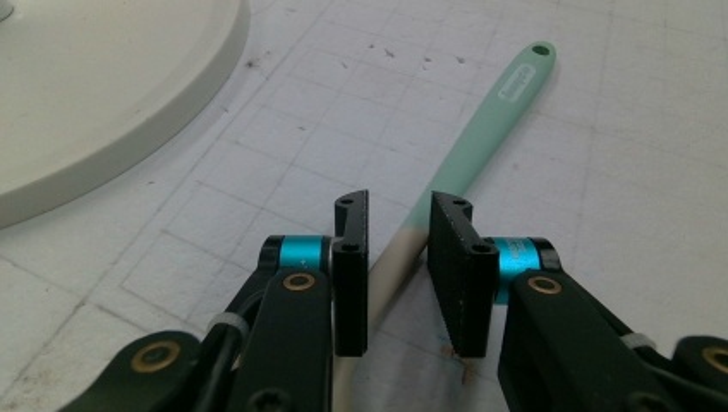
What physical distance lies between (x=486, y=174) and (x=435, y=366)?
0.07m

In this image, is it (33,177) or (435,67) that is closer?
(33,177)

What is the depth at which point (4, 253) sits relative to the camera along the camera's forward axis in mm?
113

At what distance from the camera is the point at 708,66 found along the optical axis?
6.28 inches

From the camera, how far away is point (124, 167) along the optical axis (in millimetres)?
128

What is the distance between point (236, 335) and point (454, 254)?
0.04m

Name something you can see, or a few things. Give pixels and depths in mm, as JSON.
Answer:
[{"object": "mint-green handle", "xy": [498, 110], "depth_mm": 138}]

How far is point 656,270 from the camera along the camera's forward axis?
11.1cm

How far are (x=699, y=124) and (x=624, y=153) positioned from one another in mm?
37

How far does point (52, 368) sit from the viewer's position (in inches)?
3.80

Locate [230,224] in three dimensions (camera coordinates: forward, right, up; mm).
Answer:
(119, -42, -6)

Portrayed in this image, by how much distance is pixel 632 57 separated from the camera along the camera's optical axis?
162 mm

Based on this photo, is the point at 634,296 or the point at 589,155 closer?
the point at 634,296

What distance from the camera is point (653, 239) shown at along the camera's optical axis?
0.12m

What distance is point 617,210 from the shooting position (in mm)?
122

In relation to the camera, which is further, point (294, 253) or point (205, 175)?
point (205, 175)

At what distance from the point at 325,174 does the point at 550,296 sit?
83 millimetres

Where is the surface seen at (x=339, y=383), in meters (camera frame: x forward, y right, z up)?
(0.089, -0.006, -0.043)
